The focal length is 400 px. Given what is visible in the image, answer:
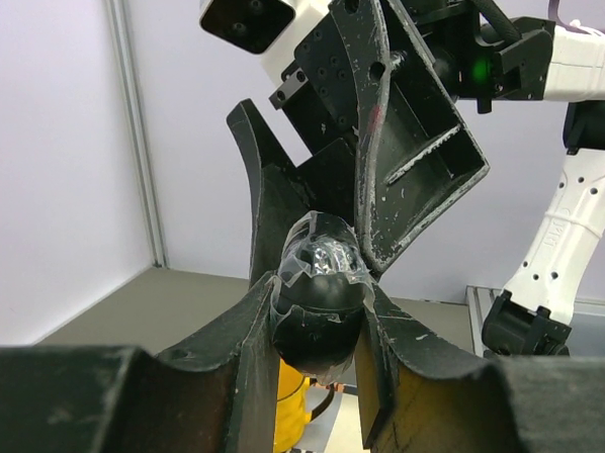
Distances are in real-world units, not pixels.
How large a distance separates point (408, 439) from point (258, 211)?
6.57 inches

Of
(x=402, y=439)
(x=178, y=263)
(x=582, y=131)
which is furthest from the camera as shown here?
(x=178, y=263)

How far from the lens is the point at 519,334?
44.0 centimetres

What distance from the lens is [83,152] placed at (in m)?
0.782

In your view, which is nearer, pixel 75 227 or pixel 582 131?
pixel 582 131

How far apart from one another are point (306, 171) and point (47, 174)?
65.6 centimetres

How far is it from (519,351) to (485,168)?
1.168 feet

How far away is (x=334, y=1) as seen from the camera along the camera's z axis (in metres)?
0.171

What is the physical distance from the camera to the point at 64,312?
30.00 inches

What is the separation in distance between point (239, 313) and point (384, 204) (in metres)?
0.075

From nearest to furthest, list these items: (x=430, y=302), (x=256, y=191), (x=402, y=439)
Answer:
1. (x=402, y=439)
2. (x=256, y=191)
3. (x=430, y=302)

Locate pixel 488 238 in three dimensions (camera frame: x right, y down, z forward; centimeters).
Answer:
(36.2, 2.3, 75.6)

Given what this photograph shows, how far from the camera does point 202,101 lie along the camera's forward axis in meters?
0.838

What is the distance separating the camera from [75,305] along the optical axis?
0.786 meters

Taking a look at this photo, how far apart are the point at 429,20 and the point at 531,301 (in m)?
0.343

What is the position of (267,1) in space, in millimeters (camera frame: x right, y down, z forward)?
(-18, -119, 209)

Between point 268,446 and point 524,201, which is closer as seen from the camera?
point 268,446

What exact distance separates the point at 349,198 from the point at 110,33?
820 mm

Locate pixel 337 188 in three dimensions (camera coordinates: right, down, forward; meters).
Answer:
(0.021, -0.022, 0.235)

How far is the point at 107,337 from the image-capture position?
69.3 cm

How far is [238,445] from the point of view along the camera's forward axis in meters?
0.065

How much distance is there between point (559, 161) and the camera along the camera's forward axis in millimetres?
677

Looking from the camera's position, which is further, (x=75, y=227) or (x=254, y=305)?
(x=75, y=227)
